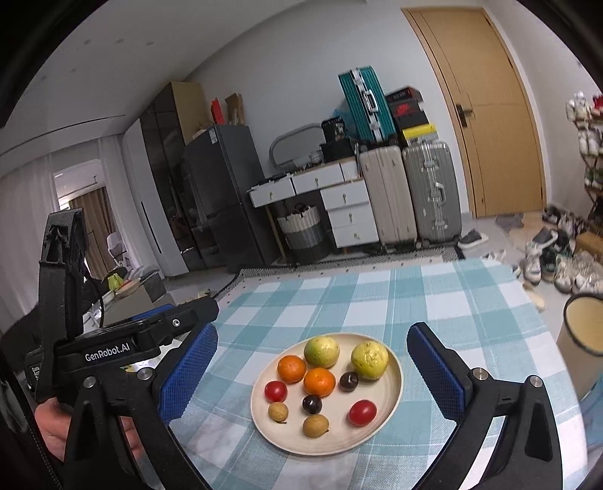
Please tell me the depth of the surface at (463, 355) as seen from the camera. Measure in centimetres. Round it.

Maybe 26 centimetres.

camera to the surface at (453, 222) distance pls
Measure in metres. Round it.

The depth is 1.63 metres.

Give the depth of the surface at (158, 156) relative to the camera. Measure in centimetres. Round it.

263 centimetres.

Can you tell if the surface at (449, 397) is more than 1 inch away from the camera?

Yes

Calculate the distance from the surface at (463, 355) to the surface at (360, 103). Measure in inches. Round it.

Looks like 78 inches.

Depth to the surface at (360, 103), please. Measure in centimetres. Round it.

Around 160 centimetres.

